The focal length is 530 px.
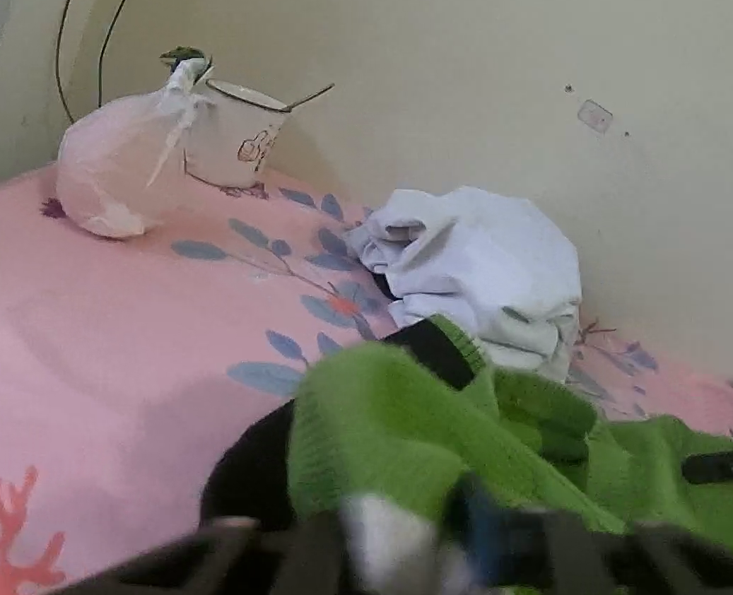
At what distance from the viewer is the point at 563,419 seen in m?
0.280

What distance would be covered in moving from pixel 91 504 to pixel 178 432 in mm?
58

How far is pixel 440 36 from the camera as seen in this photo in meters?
0.486

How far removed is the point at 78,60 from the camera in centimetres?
52.9

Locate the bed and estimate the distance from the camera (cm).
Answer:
[78, 336], 24.5 cm

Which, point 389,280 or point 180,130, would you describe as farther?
point 389,280

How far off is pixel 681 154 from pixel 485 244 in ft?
0.994

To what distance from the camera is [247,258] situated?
38.7 centimetres

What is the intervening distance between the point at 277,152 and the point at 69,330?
0.369 m

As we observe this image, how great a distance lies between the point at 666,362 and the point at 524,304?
1.214 ft

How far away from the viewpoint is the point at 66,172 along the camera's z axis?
0.294 m

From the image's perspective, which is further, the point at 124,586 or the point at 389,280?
the point at 389,280

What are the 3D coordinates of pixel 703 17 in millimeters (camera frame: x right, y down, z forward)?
(340, -316, 413)

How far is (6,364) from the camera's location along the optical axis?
0.684ft

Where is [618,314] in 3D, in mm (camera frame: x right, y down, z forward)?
(300, 16, 574)

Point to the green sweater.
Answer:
(431, 442)

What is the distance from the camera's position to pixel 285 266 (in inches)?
15.73

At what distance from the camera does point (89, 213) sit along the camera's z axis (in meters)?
0.308

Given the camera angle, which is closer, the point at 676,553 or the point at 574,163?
the point at 676,553
